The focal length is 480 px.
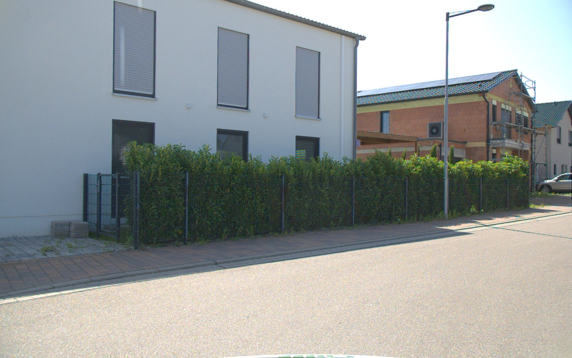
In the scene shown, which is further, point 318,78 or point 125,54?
point 318,78

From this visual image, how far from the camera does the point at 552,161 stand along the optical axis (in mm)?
39552

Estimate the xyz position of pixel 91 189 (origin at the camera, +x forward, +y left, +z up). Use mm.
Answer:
(11020, 4562, -294)

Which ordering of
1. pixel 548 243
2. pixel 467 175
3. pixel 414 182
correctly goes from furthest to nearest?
pixel 467 175 > pixel 414 182 > pixel 548 243

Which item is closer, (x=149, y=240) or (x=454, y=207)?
(x=149, y=240)

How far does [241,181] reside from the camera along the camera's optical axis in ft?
34.0

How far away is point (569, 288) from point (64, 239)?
925 cm

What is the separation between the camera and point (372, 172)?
44.7 feet

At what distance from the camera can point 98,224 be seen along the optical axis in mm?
11051

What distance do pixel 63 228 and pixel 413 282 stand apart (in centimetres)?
748

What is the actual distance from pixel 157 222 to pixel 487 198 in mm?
13554

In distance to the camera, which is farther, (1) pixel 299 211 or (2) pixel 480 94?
(2) pixel 480 94

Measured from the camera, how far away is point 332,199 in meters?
12.5

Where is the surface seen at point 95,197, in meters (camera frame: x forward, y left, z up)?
(11.05, 4.48, -0.46)

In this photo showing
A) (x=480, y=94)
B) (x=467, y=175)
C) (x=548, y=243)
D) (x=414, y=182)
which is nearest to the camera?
(x=548, y=243)

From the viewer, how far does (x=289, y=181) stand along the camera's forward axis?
11337mm

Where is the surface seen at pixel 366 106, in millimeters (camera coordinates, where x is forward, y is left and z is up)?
(33199, -5238, 4544)

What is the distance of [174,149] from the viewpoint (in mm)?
10026

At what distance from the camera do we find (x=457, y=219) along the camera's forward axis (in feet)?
50.3

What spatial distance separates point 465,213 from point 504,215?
133 centimetres

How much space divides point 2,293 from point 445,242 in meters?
8.53

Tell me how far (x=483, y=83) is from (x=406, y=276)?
25.1 metres

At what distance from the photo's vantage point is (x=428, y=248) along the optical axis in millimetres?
9862
